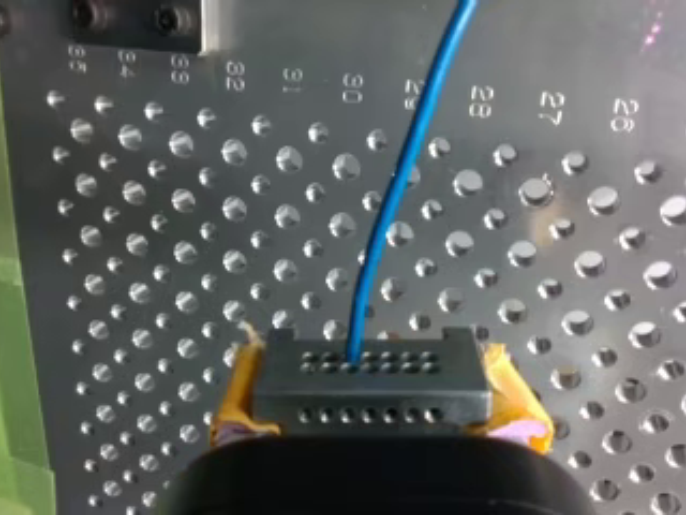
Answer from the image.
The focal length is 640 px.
Seen from the camera, which is farther off, the point at <369, 475> or the perforated metal table located at <597, 267>?
The perforated metal table located at <597, 267>.

does the point at <16, 374> sit further than 0.1 m away from the lens
Return a boolean.
True

What's the distance between the point at <78, 99> and the perforated metal table located at <597, 267>?
0.185 m.

How far is the point at <397, 237> from where the picture was taken?
0.214 m.

